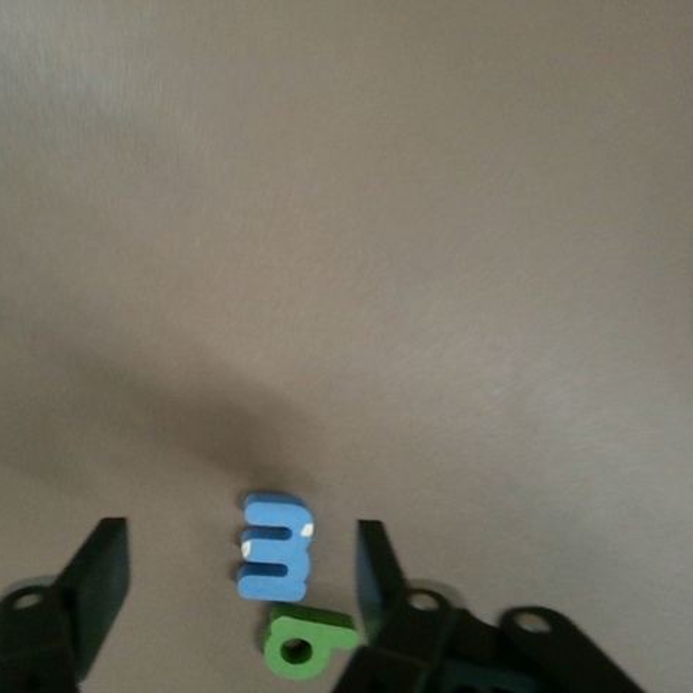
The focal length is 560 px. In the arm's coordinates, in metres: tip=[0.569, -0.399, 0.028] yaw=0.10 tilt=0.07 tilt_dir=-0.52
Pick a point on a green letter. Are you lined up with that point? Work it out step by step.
Green letter: at (308, 638)
Going straight down, the gripper lands at: (241, 517)
Gap right in the image ≈ 0.023 m
Gap up in the image ≈ -0.043 m
Image right, in the arm's axes = (cos(yaw), sin(yaw)) = (cos(0.10), sin(0.10)) = (0.995, 0.100)
Image up, in the arm's axes = (-sin(yaw), cos(yaw)) = (-0.100, 0.995)
Move = gap right · image right + gap up · image up = 0.023 · (0.995, 0.100) + (-0.043) · (-0.100, 0.995) = (0.027, -0.040) m
Goal = tip + move = (0.569, -0.399) + (0.027, -0.040) = (0.596, -0.439) m
Length of the move = √(0.027² + (-0.040)²) = 0.048 m
Lined up (within 0.02 m)? 0.048 ≥ 0.02, so no
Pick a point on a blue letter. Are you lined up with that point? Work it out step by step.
Blue letter: at (275, 546)
Going straight down, the gripper lands at: (241, 517)
Gap right in the image ≈ 0.011 m
Gap up in the image ≈ -0.008 m
Image right, in the arm's axes = (cos(yaw), sin(yaw)) = (cos(0.10), sin(0.10)) = (0.995, 0.100)
Image up, in the arm's axes = (-sin(yaw), cos(yaw)) = (-0.100, 0.995)
Move = gap right · image right + gap up · image up = 0.011 · (0.995, 0.100) + (-0.008) · (-0.100, 0.995) = (0.012, -0.007) m
Goal = tip + move = (0.569, -0.399) + (0.012, -0.007) = (0.581, -0.406) m
Length of the move = √(0.012² + (-0.007)²) = 0.014 m
Lined up (within 0.02 m)? 0.014 < 0.02, so yes
